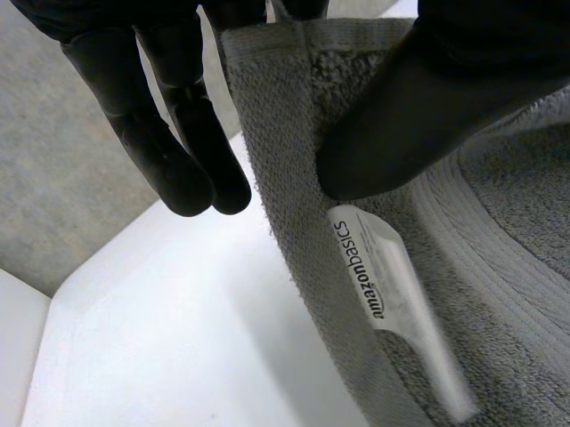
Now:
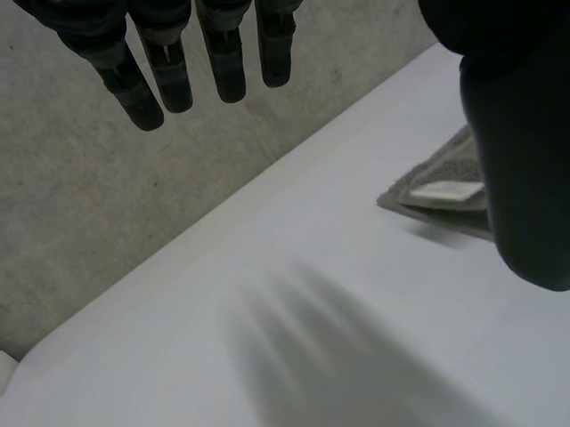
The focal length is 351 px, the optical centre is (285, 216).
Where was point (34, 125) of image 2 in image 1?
[27, 47]
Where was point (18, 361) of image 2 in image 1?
[50, 297]
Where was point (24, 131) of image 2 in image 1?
[17, 54]
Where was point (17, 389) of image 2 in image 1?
[58, 322]
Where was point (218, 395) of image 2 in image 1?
[281, 330]
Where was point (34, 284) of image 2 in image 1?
[53, 222]
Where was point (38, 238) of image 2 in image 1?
[51, 176]
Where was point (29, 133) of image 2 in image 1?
[24, 57]
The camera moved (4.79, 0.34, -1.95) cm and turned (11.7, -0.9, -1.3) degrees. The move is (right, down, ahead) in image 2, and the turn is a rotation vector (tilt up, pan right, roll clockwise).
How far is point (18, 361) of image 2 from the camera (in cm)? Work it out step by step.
Match in image 1: (50, 297)
Lens distortion: small
Without the rotation = (50, 297) rotated by (-11.7, 0.9, 1.3) degrees = (39, 370)
Disparity in x = 39 - 18 = 21 px
Pixels from centre = 39 - 285 = -246 px
Depth = (focal length × move right - pixels from centre × move ahead) / disparity = (351 × 4.79 - (-246) × (-1.95)) / 21 = (1681.29 - 479.7) / 21 = 1201.59 / 21 = 57.2 cm
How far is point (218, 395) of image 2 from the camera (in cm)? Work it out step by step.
Match in image 1: (281, 330)
Lens distortion: small
Without the rotation = (281, 330) rotated by (-11.7, 0.9, 1.3) degrees = (283, 416)
Disparity in x = 283 - 218 = 65 px
Pixels from centre = 283 - 285 = -2 px
Depth = (focal length × move right - pixels from centre × move ahead) / disparity = (351 × 4.79 - (-2) × (-1.95)) / 65 = (1681.29 - 3.9) / 65 = 1677.39 / 65 = 25.8 cm
